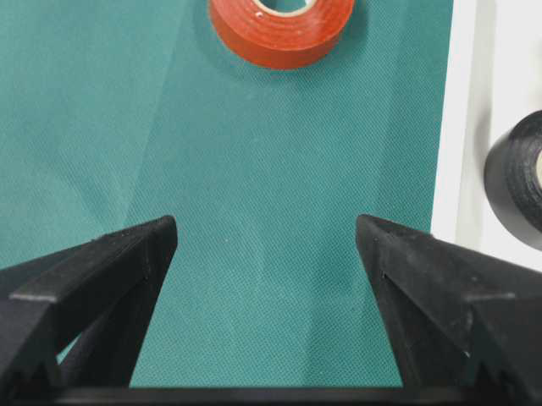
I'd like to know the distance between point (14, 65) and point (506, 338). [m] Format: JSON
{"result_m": 0.264}

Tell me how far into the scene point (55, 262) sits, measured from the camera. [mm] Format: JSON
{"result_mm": 107}

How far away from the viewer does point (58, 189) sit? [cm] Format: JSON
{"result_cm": 25.5}

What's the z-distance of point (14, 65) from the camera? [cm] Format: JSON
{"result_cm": 26.9}

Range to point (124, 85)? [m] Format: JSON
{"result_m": 0.273}

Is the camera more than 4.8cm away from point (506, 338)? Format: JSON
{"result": true}

